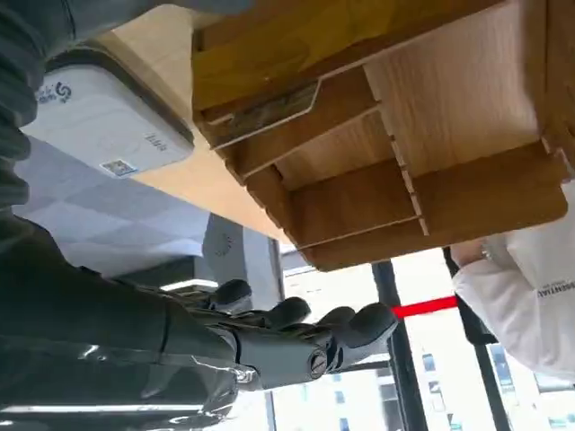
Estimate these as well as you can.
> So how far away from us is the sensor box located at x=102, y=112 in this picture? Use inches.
I'd estimate 10.6 in.
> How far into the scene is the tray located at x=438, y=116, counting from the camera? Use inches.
10.7 in, roughly.
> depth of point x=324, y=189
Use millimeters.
About 321 mm from the camera.
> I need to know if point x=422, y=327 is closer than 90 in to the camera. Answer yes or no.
no
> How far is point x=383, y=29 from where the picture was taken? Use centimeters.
Its depth is about 19.2 cm.
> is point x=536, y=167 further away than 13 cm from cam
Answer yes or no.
yes
